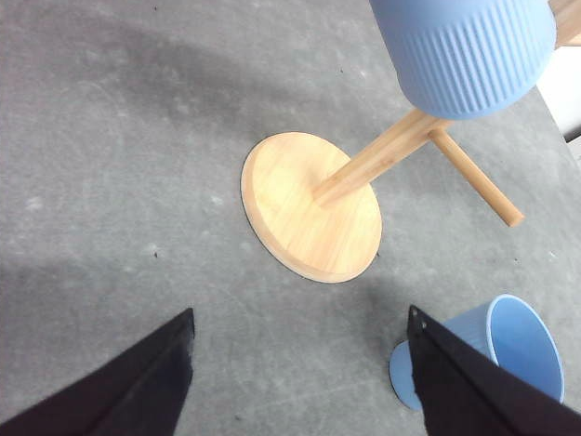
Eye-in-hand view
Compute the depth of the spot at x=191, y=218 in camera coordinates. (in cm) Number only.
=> 32.7
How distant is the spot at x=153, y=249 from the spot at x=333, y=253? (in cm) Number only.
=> 15.0
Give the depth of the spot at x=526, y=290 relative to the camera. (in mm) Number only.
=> 537
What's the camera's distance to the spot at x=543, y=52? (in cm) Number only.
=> 19.2
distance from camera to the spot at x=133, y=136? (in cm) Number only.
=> 33.2
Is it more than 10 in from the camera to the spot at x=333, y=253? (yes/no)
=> yes
